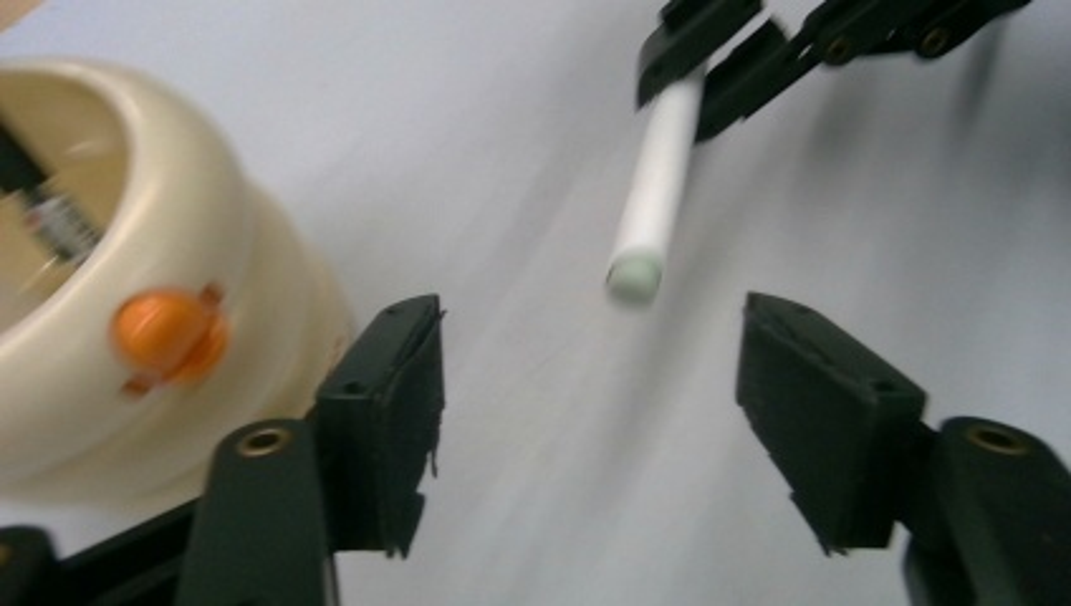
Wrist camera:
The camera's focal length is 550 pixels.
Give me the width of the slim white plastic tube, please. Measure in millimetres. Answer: 13 mm
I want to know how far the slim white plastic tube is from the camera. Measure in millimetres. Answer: 135 mm
